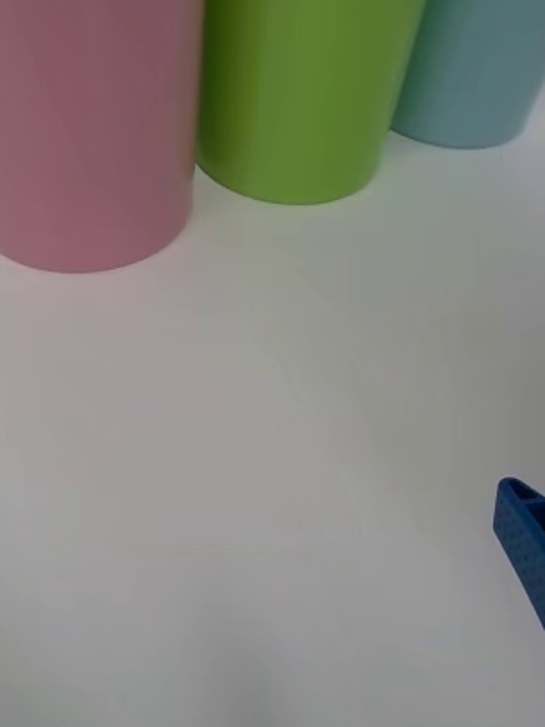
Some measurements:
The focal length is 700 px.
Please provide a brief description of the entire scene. Three rounded containers, coloured pink, green and pale blue, stand in a row along the top of a plain white surface. A dark blue piece, probably part of the gripper, extends into view at the lower right. The remainder of the surface is empty.
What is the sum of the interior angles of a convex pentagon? The interior angles of a convex pentagon sum to 540 degrees.
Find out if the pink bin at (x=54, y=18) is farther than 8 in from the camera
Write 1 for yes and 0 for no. 1
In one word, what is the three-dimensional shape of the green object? Cylindrical.
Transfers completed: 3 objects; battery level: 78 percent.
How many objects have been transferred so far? Three objects have been transferred so far.
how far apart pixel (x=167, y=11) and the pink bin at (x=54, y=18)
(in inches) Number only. 2.2
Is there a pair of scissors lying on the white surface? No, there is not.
